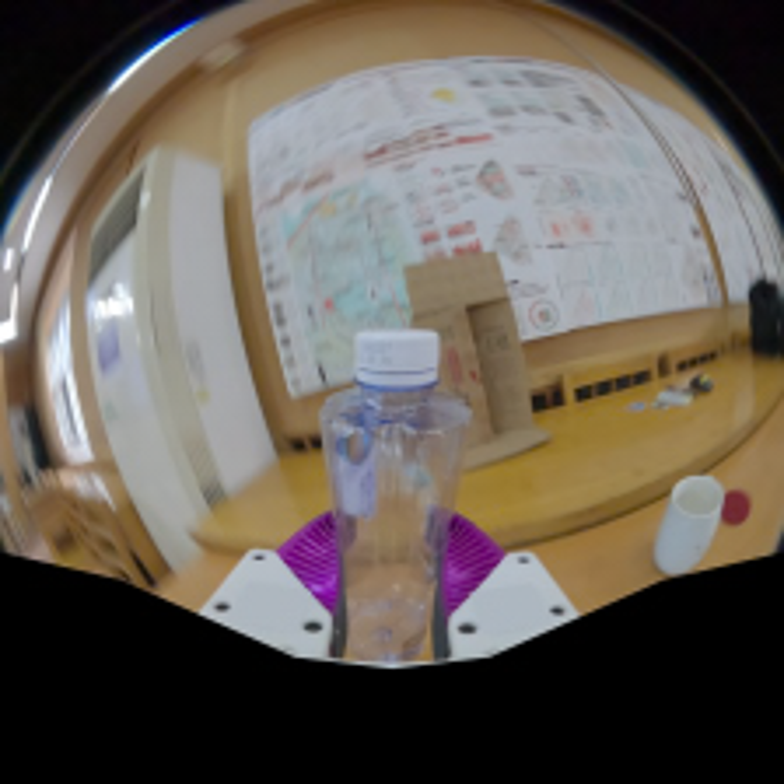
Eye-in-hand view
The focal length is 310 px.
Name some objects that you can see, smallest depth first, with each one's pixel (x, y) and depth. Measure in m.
- brown cardboard box: [467, 302], 0.596 m
- white air conditioner: [183, 421], 0.601 m

